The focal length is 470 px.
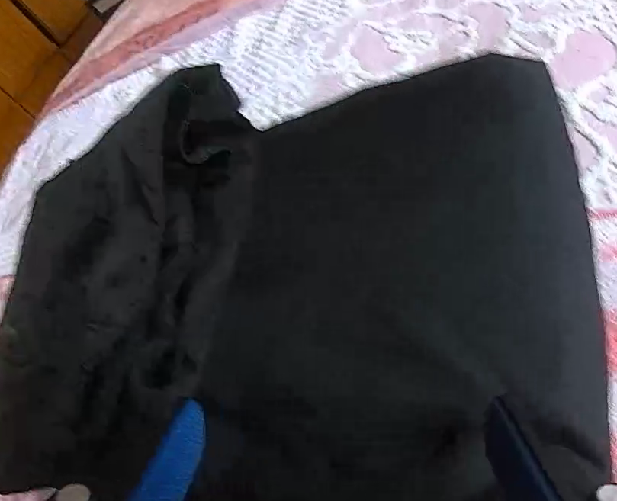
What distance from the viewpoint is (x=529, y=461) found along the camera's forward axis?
0.236 feet

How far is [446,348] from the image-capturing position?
14.5cm

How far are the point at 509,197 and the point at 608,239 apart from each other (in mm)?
66

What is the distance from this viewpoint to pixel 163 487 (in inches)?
2.88

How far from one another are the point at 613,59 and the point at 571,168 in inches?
5.43

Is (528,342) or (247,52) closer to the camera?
(528,342)

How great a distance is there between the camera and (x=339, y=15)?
0.39m

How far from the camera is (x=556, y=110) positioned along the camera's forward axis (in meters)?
0.17

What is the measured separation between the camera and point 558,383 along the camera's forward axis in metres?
0.13

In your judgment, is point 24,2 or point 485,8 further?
point 24,2

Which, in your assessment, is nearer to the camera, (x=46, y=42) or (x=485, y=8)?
(x=485, y=8)

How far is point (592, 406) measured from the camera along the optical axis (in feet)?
0.41

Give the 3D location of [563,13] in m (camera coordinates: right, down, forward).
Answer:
(0.176, -0.174, 0.267)

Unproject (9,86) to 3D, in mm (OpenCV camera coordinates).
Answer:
(-1376, -772, 1739)

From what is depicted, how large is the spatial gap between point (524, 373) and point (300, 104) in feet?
0.89

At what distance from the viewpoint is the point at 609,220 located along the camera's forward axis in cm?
18.3

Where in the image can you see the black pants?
[312,303]

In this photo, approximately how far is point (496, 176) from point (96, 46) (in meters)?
1.08
